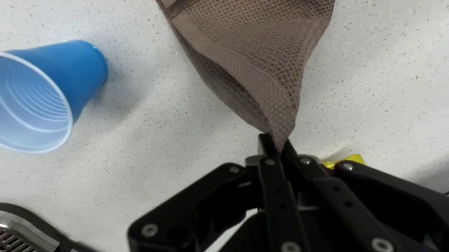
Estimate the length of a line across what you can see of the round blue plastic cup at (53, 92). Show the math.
Physical span ≈ 10.3 cm
Edges: (53, 44), (53, 150)
Apparent span = 150 − 44 = 106 px
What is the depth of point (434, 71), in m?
0.315
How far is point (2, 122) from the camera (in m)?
0.238
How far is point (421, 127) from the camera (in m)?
0.360
